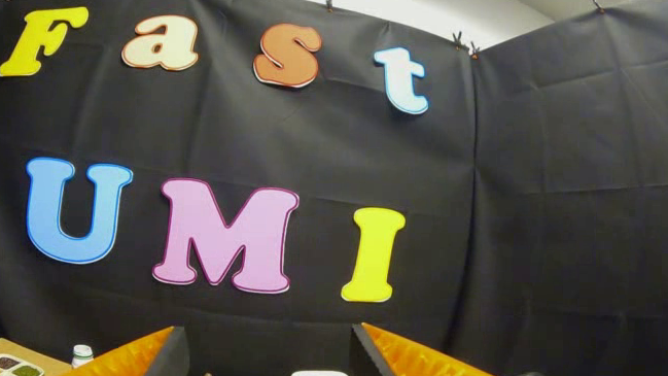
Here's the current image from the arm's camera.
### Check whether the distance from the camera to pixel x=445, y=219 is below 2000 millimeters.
yes

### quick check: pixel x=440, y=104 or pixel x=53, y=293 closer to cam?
pixel x=53, y=293

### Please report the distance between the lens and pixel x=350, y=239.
around 938 millimeters

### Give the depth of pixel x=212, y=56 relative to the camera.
around 879 millimeters

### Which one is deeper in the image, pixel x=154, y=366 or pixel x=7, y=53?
pixel x=7, y=53

